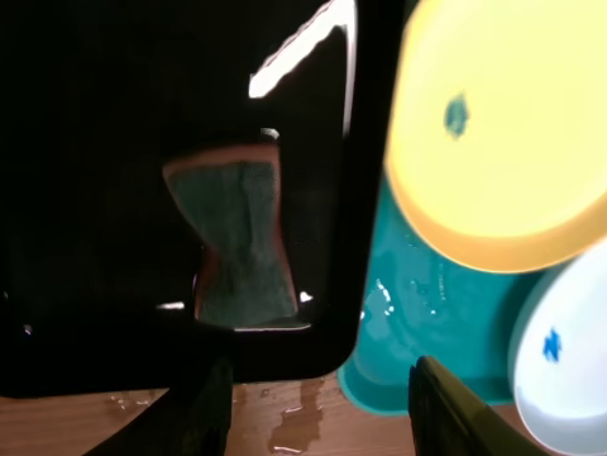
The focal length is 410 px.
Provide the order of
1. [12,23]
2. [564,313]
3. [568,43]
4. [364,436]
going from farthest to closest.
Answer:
[364,436] > [564,313] > [568,43] > [12,23]

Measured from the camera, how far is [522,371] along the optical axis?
281 mm

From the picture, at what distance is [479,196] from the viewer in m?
0.236

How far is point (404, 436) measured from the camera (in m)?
0.313

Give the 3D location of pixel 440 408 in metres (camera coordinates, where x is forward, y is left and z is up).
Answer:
(0.073, -0.025, -0.033)

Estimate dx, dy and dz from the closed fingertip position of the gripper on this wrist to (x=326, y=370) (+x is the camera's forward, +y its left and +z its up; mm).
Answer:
(131, -9, -44)

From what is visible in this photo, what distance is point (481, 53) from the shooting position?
20.5 centimetres

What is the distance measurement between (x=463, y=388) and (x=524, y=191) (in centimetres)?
20.1

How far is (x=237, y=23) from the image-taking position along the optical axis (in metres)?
0.187

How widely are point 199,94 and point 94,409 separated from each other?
20.2cm

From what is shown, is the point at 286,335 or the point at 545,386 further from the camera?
the point at 545,386

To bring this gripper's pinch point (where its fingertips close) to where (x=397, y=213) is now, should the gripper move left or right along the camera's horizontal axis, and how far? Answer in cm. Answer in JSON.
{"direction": "right", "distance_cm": 5.1}

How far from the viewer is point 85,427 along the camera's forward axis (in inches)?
10.32

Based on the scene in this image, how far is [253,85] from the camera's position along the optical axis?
0.648ft

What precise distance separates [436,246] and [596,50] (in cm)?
13.5

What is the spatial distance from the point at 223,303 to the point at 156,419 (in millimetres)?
152

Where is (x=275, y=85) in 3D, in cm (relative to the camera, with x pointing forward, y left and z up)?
(19.9, 1.4, 6.9)

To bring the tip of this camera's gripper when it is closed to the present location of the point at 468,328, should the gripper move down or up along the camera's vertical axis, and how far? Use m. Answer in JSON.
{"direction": "down", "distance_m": 0.036}

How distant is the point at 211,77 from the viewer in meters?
0.194

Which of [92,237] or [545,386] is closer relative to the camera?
[92,237]

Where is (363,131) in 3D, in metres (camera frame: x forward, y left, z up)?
(0.201, -0.030, 0.047)

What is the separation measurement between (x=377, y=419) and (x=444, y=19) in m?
0.266

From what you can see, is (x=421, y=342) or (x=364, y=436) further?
(x=364, y=436)

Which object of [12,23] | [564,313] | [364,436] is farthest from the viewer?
[364,436]

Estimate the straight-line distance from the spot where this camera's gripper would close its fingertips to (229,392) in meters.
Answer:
0.021

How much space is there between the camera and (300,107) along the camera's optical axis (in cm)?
20.4

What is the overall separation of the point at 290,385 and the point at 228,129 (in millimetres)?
173
